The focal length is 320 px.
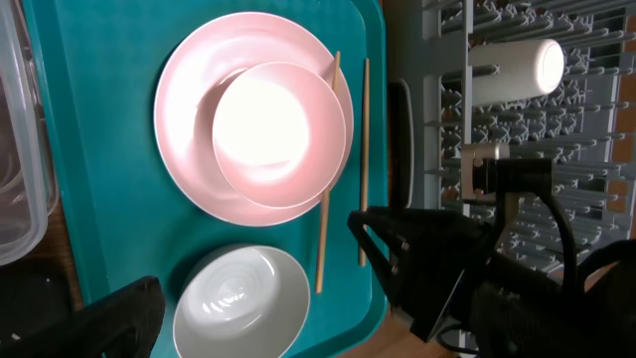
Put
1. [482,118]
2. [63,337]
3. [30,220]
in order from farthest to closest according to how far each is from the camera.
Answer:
[482,118]
[30,220]
[63,337]

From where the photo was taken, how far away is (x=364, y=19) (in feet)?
1.149

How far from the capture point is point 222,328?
30.7 centimetres

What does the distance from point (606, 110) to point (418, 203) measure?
20.01 inches

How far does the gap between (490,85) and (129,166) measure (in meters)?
0.384

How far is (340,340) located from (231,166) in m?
0.249

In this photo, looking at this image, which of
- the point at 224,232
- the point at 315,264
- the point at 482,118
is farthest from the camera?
the point at 482,118

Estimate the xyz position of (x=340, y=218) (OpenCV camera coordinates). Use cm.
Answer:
(2.4, 4.4, 36.9)

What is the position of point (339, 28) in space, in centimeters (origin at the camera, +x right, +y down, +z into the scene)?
(2.1, -15.9, 33.7)

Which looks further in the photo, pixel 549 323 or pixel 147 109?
pixel 147 109

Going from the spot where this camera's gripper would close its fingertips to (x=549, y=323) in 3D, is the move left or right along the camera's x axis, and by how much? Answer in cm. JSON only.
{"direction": "right", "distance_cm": 4.9}

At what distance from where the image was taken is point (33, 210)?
0.152 metres

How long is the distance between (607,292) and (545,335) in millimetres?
101

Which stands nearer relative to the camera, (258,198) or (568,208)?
(258,198)

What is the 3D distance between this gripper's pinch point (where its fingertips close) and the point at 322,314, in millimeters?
304

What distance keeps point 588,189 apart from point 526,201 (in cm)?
16.0

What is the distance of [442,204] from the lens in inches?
13.84

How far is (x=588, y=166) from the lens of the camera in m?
0.571

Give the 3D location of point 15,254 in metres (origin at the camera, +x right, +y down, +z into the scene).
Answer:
(-0.141, 0.035, 0.149)

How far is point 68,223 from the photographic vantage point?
22.9 centimetres

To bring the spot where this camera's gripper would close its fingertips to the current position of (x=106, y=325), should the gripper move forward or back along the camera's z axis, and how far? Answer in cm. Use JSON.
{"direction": "back", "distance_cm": 2.5}

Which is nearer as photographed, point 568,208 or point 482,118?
point 482,118

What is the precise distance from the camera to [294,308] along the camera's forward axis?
31.3 centimetres

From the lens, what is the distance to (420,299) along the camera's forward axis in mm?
212

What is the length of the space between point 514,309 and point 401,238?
0.171 metres

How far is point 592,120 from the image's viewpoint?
622 millimetres

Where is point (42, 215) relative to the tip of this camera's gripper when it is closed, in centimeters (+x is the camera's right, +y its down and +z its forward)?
(-13.1, -1.7, 5.7)
